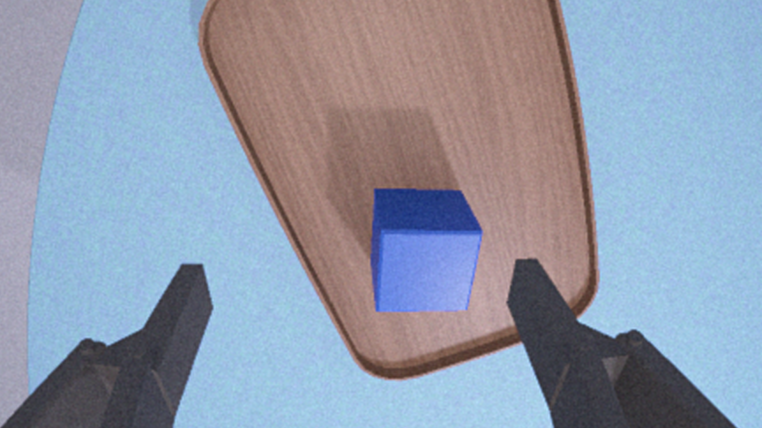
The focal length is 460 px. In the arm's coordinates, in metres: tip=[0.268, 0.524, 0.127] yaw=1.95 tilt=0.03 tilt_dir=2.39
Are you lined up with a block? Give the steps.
Block: pixel (422, 249)
Spot straight below the gripper: (352, 167)
Gap right in the picture ~ 0.028 m
Gap up in the picture ~ -0.020 m
Picture right, in the arm's axes = (cos(yaw), sin(yaw)) = (cos(1.95), sin(1.95)) = (-0.370, 0.929)
Picture up, in the arm's axes = (-sin(yaw), cos(yaw)) = (-0.929, -0.370)
Move = gap right * picture right + gap up * picture up = 0.028 * (-0.370, 0.929) + (-0.020) * (-0.929, -0.370) = (0.008, 0.033) m
Goal = tip + move = (0.268, 0.524) + (0.008, 0.033) = (0.276, 0.557) m
Distance to move = sqrt(0.008**2 + 0.033**2) = 0.034 m
Lined up (within 0.02 m)? 0.034 >= 0.02, so no
